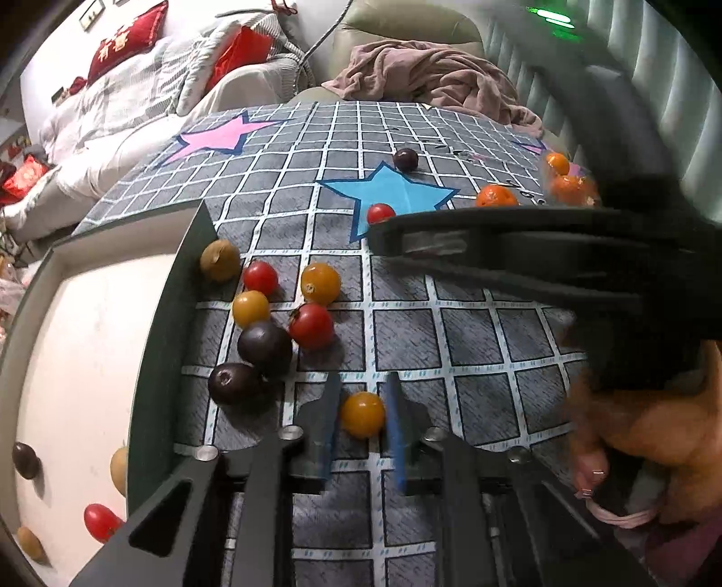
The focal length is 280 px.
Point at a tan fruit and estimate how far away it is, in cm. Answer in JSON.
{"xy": [221, 258], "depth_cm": 14.7}
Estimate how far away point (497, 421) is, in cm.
12.1
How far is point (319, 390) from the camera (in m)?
0.127
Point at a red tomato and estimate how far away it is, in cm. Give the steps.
Location: (309, 324)
Edge pixels: (299, 308), (324, 346)
Size in the image = sqrt((324 - 299)^2 + (346 - 308)^2) = 45 px
Actual size: about 2.2 cm
Depth = focal length * actual size / size in the image = 280 * 2.2 / 45 = 13.7 cm
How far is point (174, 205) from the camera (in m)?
0.159
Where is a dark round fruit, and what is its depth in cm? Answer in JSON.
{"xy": [264, 343], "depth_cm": 11.9}
